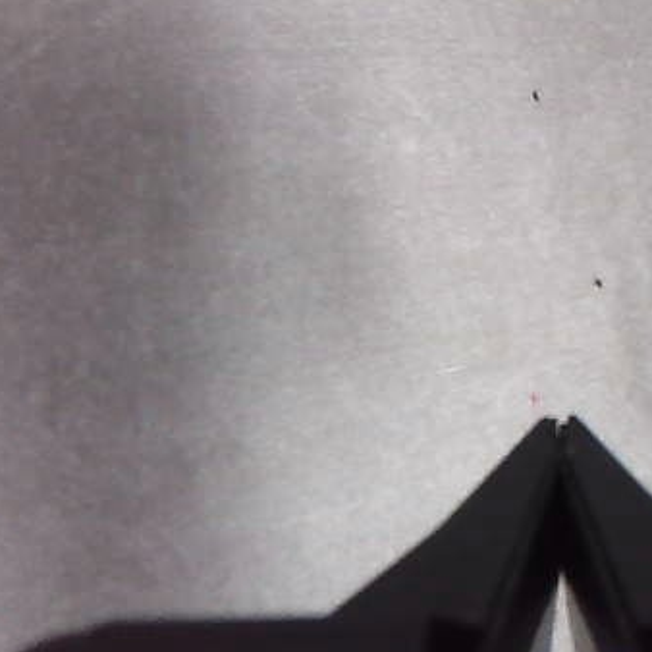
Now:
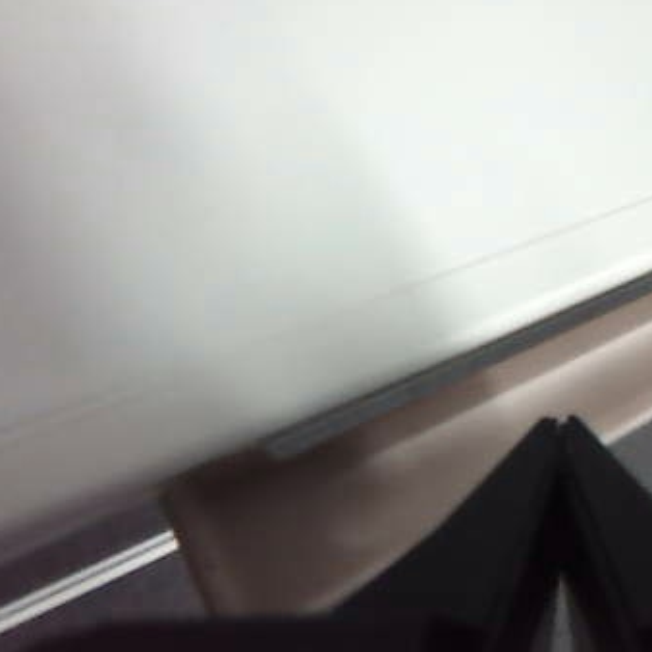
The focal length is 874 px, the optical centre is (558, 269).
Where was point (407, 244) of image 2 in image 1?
out of view
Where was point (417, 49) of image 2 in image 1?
out of view
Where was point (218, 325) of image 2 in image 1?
out of view
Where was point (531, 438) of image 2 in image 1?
on the gripper
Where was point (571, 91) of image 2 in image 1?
out of view
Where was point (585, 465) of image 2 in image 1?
on the gripper
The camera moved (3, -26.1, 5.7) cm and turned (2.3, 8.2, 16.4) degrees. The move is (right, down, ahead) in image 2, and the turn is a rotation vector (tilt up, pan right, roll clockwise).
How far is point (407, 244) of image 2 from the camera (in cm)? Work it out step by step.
Same point in image 1: out of view, so can't triangulate
Depth by eye ≈ 16.0 cm
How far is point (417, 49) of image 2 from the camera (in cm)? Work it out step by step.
Same point in image 1: out of view, so can't triangulate
Depth by eye ≈ 17.9 cm
